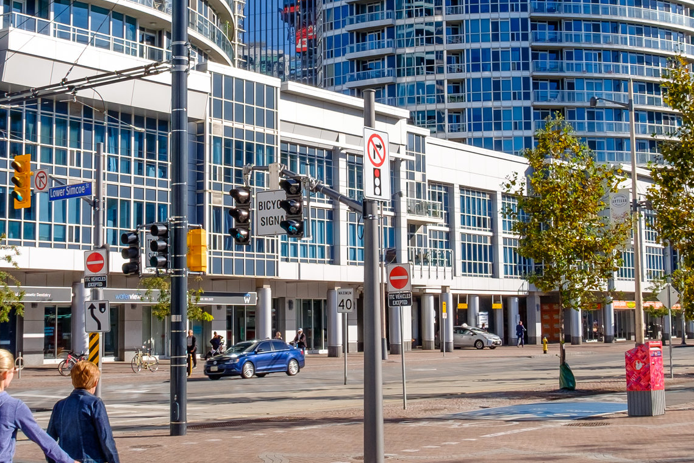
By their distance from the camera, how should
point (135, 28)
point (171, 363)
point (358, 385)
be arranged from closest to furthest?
point (171, 363) < point (358, 385) < point (135, 28)

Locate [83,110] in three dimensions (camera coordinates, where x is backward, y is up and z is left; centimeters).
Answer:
(-5254, 587, 1277)

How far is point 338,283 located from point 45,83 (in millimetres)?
23798

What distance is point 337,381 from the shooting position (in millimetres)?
39541

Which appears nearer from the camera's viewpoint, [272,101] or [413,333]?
[272,101]

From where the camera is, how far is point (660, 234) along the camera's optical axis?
2861 centimetres

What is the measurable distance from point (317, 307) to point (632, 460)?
5401 centimetres

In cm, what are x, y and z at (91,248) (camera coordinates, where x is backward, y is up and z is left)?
(-5211, -80, 1222)

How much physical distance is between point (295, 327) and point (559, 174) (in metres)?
36.6

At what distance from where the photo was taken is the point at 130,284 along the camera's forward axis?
5579cm

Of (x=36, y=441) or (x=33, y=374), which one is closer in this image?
(x=36, y=441)

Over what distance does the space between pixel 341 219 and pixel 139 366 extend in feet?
67.8

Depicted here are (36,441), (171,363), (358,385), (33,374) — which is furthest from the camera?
(33,374)

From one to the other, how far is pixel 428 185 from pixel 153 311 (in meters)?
29.8

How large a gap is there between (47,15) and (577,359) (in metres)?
31.3

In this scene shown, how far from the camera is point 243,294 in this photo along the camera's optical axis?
6142 cm

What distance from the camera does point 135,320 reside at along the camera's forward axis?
56894 millimetres

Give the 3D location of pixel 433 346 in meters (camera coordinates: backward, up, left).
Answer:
(-78.55, -8.37, -6.31)

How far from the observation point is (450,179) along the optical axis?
78813 mm

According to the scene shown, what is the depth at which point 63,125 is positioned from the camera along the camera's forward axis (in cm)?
5160

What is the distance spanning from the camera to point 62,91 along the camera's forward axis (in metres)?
23.9

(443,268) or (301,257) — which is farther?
(443,268)

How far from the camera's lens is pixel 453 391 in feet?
104
